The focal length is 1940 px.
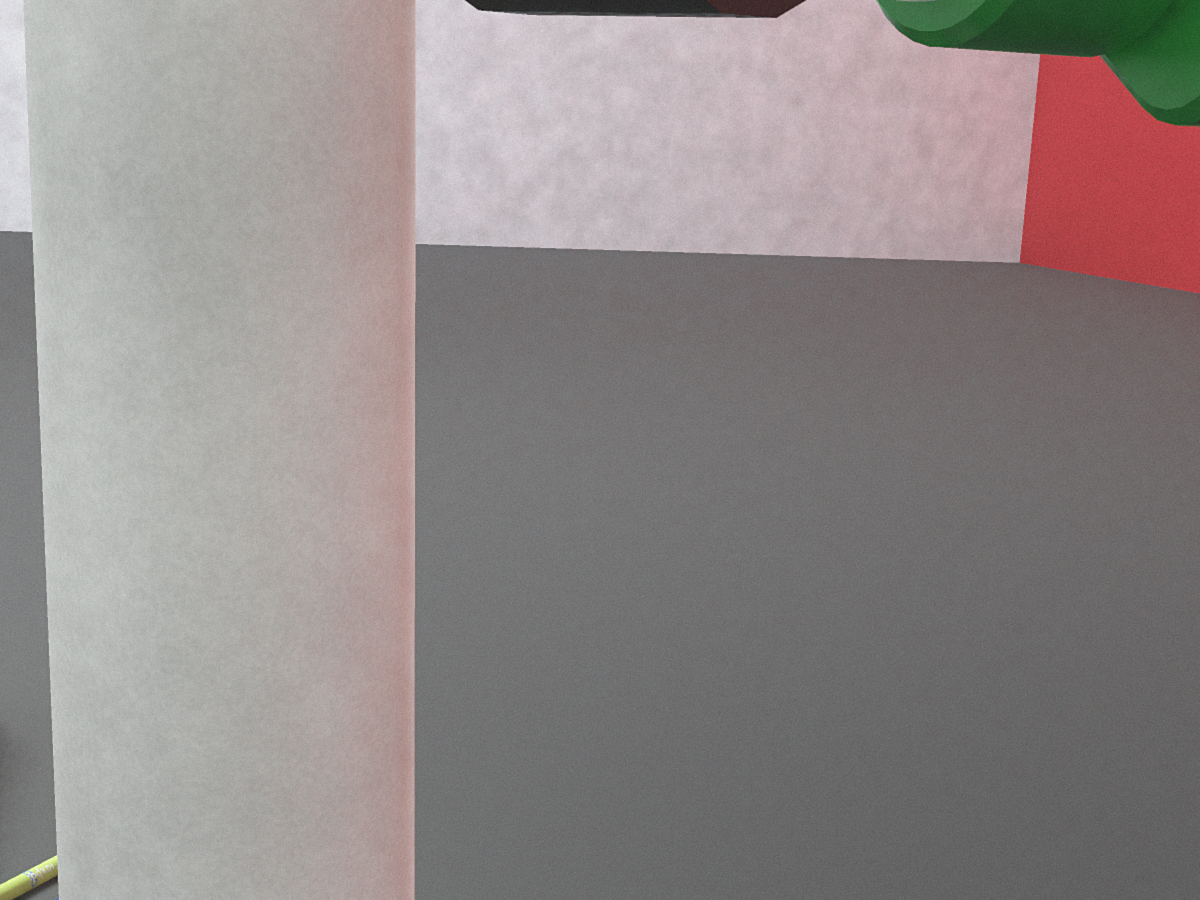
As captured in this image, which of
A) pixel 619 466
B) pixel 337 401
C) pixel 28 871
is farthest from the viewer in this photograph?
pixel 619 466

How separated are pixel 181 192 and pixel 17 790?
724 mm

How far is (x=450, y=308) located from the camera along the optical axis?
117.66 inches

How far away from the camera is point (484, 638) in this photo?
1.18 m

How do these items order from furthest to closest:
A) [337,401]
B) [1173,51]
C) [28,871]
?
[28,871] > [1173,51] > [337,401]

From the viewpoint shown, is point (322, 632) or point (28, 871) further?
point (28, 871)

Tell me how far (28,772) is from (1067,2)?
0.68 m

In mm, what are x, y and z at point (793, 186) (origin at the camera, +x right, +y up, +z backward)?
(453, 617, -4546)

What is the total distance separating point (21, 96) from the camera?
3866mm

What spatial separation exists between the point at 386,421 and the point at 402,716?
0.04 meters

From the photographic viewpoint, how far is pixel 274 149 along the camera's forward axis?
0.22 metres

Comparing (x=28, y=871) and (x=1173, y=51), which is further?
(x=28, y=871)

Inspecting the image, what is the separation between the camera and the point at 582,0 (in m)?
0.35

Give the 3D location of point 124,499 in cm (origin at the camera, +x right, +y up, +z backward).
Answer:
(-5.5, -0.6, -22.6)

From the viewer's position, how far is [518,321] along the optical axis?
2.87 meters

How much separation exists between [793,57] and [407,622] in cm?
436.1

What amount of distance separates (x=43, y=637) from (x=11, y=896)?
0.38 metres

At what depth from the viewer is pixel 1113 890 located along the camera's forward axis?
2.772ft

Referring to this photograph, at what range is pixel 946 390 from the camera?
2.41 metres

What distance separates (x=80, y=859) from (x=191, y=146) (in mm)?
90

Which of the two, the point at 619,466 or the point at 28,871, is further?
the point at 619,466

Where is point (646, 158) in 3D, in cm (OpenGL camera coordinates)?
(10.5, 66.0, -439.4)

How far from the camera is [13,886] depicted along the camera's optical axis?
763 mm
